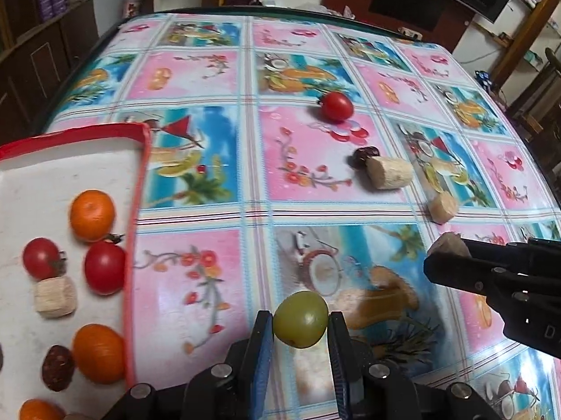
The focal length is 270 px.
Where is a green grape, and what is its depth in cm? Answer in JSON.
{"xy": [302, 315], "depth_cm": 11.5}
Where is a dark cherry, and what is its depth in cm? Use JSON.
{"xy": [363, 153], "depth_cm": 22.7}
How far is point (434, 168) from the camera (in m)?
0.27
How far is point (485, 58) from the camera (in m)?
1.40
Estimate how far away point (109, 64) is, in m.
0.24
